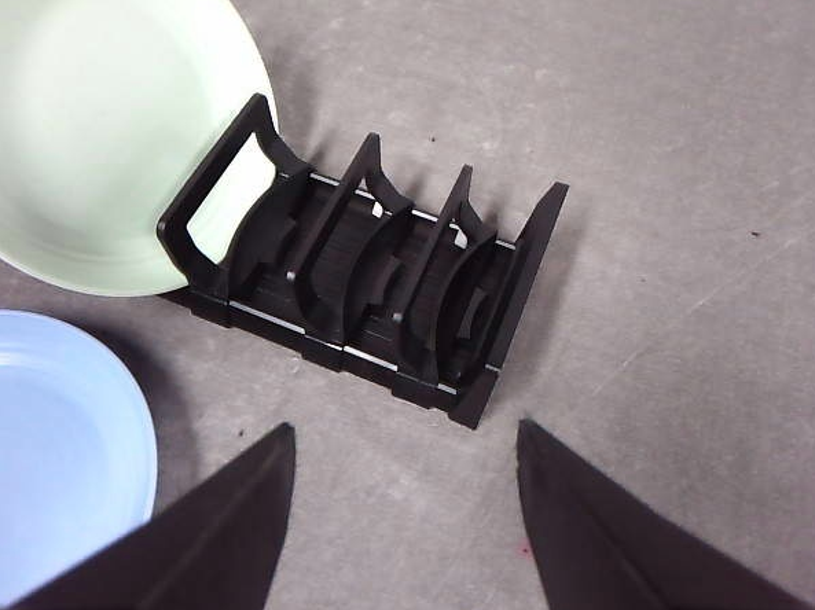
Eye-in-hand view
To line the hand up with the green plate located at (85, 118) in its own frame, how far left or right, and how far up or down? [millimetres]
You'd move 169 mm to the left and 39 mm up.
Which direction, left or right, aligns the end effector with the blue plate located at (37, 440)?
That's left.
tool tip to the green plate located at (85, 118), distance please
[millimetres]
That's about 294 mm.
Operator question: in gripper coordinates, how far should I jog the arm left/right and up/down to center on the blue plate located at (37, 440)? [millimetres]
To line the gripper up with the blue plate located at (37, 440) in its own frame, it should move 187 mm to the left and 111 mm down.
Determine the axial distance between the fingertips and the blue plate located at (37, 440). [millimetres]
163 mm from the fingertips.
